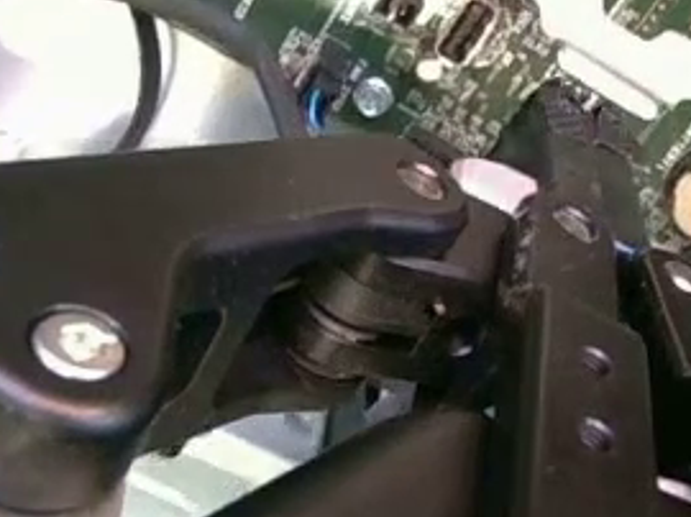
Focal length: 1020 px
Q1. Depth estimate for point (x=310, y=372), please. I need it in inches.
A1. Roughly 4.4 inches

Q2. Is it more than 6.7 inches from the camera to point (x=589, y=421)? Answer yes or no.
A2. No

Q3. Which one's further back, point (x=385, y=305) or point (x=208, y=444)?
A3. Point (x=208, y=444)

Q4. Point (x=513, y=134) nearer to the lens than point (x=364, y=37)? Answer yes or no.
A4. Yes

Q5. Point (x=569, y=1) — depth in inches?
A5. Roughly 5.6 inches

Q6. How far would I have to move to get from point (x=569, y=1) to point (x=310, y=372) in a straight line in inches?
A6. Roughly 2.7 inches

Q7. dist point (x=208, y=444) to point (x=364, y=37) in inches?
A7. Roughly 3.4 inches

